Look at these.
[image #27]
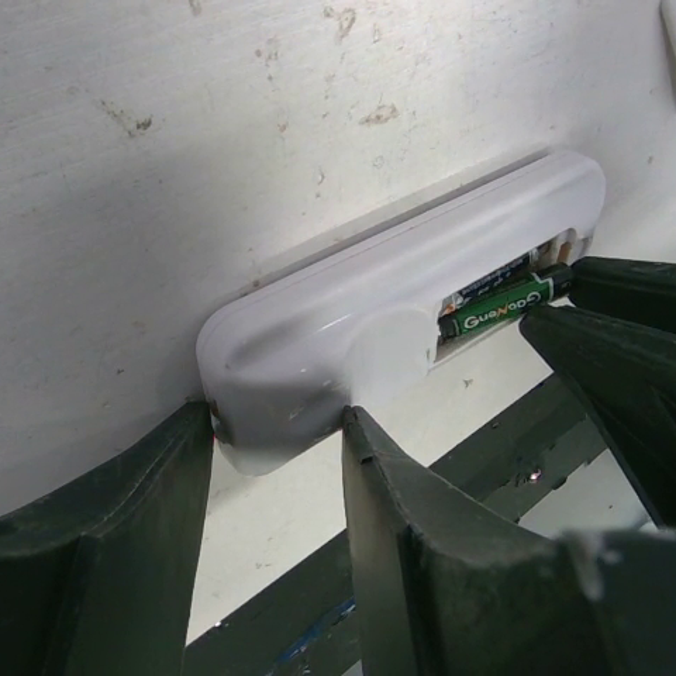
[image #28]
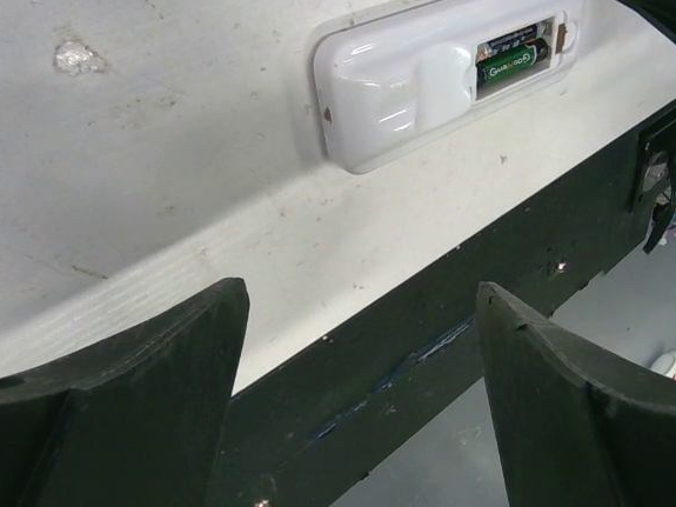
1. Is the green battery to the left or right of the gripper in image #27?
right
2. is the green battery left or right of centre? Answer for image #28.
right
